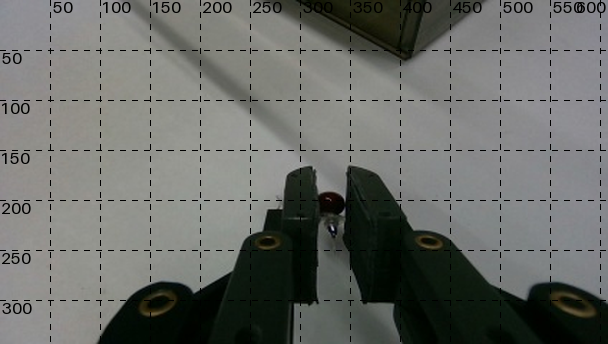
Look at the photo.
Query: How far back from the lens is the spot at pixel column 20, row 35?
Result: approximately 0.210 meters
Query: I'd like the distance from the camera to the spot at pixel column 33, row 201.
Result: approximately 0.139 meters
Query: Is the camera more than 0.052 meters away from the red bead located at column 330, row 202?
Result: yes
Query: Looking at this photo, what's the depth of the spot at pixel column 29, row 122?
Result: approximately 0.166 meters
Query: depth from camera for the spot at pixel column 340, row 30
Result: approximately 0.186 meters
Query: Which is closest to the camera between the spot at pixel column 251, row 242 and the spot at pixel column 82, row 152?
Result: the spot at pixel column 251, row 242
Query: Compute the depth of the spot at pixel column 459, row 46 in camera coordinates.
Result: approximately 0.171 meters
